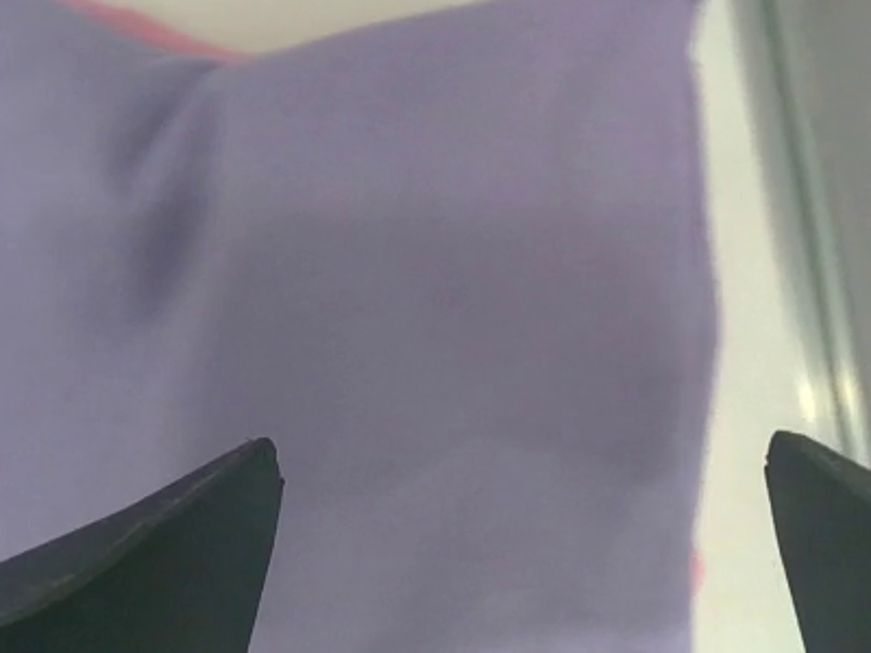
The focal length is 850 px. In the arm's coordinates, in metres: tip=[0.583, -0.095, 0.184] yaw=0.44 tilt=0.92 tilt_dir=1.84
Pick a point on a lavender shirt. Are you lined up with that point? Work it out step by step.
Lavender shirt: pixel (375, 327)
Going straight down, the gripper lands at: (454, 422)
Error right in the picture ≈ -0.022 m
Error up in the picture ≈ 0.027 m
Picture right, in the arm's axes = (cos(yaw), sin(yaw)) = (cos(0.44), sin(0.44)) = (0.905, 0.426)
Picture up, in the arm's axes = (-sin(yaw), cos(yaw)) = (-0.426, 0.905)
Move = error right × picture right + error up × picture up = -0.022 × (0.905, 0.426) + 0.027 × (-0.426, 0.905) = (-0.031, 0.015) m
New position = tip + move = (0.583, -0.095) + (-0.031, 0.015) = (0.552, -0.080) m
Length of the move = √((-0.031)² + 0.015²) = 0.034 m
Lined up (within 0.02 m)? 0.034 ≥ 0.02, so no
